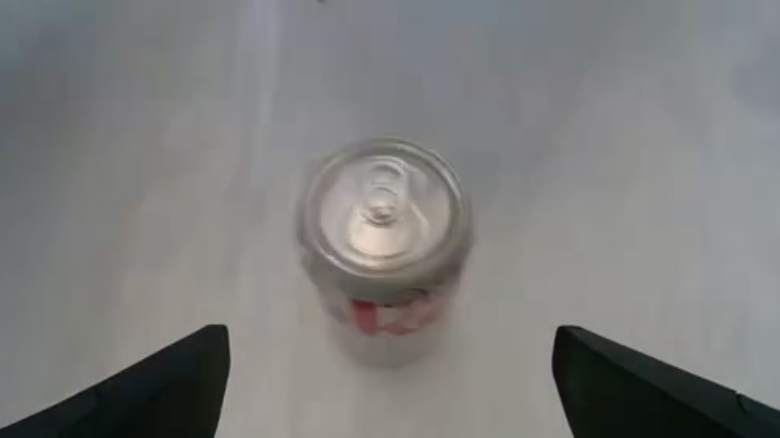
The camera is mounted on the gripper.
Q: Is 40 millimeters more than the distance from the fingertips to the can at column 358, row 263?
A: no
